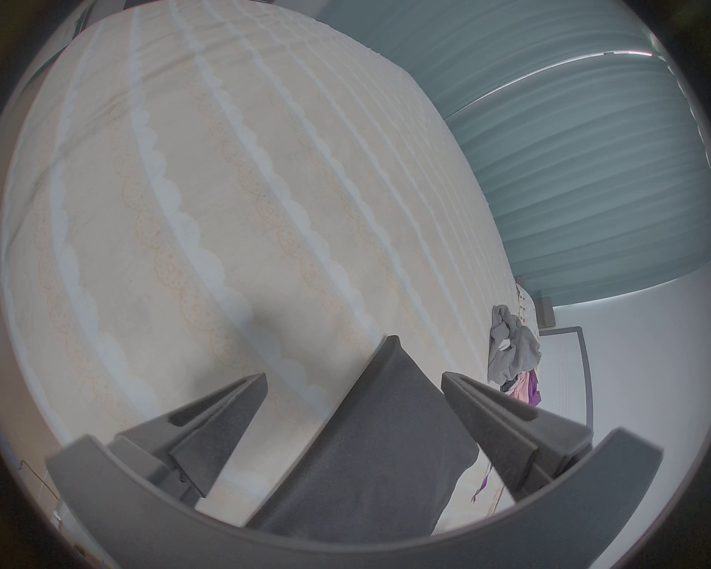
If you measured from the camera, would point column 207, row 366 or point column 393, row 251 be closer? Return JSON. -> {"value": "point column 207, row 366"}
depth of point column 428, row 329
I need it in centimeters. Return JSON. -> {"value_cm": 23.3}
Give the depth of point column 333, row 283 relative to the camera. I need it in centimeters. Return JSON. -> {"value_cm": 15.6}
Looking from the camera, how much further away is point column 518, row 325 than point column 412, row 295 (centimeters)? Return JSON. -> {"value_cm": 22.2}
